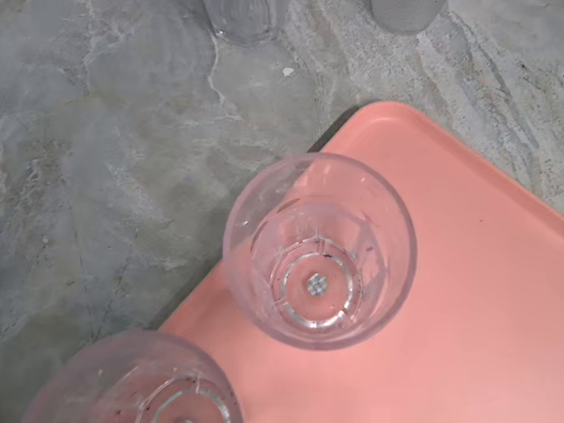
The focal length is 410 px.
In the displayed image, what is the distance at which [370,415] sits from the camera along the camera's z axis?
0.23 m

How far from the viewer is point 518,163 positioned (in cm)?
28.6

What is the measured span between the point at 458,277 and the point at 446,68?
16.2cm

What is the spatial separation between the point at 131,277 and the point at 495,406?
235 mm

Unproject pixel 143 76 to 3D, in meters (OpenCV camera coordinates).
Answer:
(-0.105, -0.097, 0.331)

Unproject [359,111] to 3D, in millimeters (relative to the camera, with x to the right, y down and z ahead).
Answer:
(57, -67, 291)

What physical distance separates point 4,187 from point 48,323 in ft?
0.33

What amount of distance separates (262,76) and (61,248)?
0.18 meters

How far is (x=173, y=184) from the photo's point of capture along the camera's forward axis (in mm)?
296

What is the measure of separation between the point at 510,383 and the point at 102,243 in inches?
10.62

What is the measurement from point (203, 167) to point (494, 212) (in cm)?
20.7

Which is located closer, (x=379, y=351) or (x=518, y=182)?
(x=379, y=351)

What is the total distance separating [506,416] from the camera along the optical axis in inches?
8.88

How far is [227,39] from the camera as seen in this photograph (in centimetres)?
33.9

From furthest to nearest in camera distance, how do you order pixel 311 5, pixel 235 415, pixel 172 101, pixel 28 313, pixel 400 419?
pixel 311 5 > pixel 172 101 > pixel 28 313 > pixel 400 419 > pixel 235 415

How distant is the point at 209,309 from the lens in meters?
0.26

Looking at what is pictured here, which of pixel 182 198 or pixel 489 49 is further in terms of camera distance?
pixel 489 49

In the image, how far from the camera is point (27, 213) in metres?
0.29

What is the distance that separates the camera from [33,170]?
30.6 cm

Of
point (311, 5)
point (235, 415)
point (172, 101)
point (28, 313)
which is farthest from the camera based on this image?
point (311, 5)

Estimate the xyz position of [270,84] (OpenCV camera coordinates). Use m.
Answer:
(-0.007, -0.092, 0.323)

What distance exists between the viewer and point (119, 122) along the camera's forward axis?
0.32 m
